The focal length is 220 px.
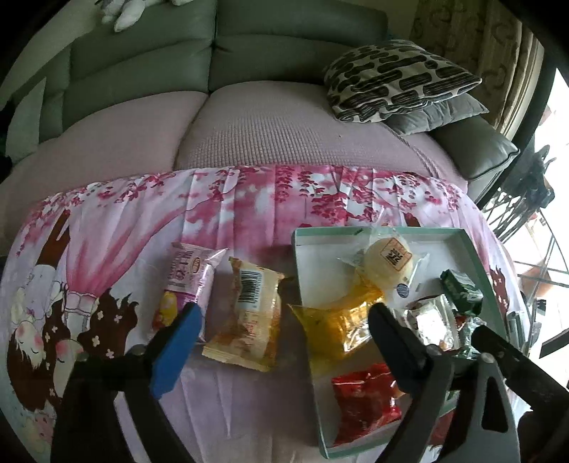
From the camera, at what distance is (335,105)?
0.454 meters

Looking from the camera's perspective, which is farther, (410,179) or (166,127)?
(166,127)

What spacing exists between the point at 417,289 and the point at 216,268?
244 millimetres

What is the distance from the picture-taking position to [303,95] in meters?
0.532

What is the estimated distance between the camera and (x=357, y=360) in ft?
0.596

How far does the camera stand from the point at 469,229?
316 millimetres

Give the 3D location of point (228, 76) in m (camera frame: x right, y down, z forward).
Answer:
(-0.211, -0.646, 0.631)

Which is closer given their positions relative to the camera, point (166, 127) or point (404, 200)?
point (404, 200)

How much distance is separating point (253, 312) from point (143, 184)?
27.9 centimetres

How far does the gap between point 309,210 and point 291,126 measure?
0.241 m

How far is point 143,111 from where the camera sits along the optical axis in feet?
1.603

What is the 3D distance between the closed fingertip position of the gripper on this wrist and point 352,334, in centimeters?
6.8

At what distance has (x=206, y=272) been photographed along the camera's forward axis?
7.59 inches

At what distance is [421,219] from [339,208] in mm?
155

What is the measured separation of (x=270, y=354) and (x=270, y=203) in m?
0.189

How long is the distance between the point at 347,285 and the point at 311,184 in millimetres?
164

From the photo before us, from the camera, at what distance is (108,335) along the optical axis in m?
0.168

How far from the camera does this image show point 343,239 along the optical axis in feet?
0.822

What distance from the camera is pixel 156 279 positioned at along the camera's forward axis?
21.4cm

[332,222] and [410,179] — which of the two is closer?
[332,222]

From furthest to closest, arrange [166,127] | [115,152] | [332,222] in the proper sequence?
1. [166,127]
2. [115,152]
3. [332,222]

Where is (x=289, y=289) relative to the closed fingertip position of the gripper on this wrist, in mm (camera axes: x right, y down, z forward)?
(7, 12, 96)

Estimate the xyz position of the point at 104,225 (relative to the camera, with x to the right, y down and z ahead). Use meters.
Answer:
(-0.261, -0.028, 0.238)

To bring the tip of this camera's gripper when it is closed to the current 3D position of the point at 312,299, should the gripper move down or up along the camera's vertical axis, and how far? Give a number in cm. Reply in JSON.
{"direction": "down", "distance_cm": 2.1}

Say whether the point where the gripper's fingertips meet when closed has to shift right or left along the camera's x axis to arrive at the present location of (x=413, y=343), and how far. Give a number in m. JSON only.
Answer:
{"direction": "right", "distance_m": 0.051}

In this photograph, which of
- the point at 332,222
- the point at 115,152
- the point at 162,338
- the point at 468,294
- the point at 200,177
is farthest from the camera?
the point at 115,152

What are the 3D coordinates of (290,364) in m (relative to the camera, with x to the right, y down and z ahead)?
(0.007, 0.112, 0.184)
